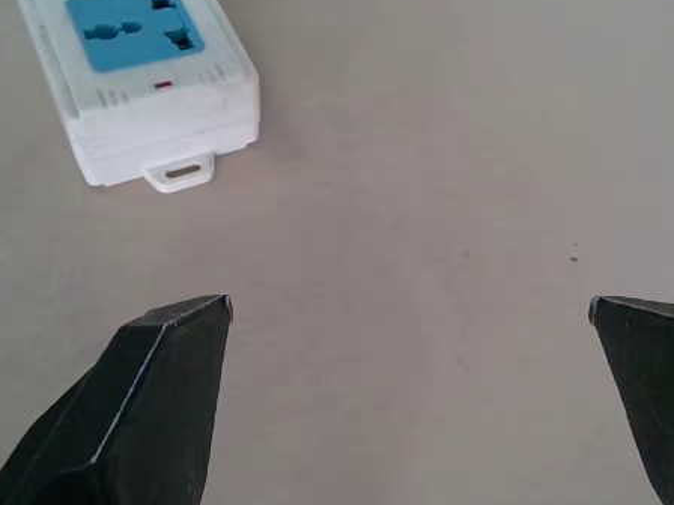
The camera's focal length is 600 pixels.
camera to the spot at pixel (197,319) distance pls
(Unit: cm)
8.7

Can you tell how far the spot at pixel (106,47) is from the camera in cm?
17.8

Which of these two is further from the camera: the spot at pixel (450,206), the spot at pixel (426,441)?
spot at pixel (450,206)

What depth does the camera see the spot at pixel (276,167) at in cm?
20.7

